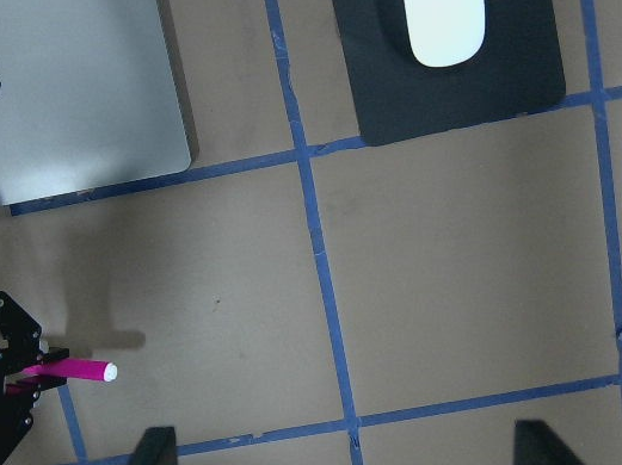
Is the gap between the camera and the surface at (322, 37) smaller than 70 cm?
Options: No | Yes
=> Yes
If I'm looking through this camera, how far away is the surface at (72, 1)?
Options: 64 cm | 43 cm
=> 43 cm
How far do you reckon the surface at (387, 60) is from the surface at (72, 1)?
Options: 53 cm | 12 cm | 25 cm | 6 cm
=> 25 cm
What's the 3D distance the surface at (539, 62) to the surface at (322, 37)?
Options: 4 cm | 2 cm | 8 cm | 17 cm
=> 17 cm
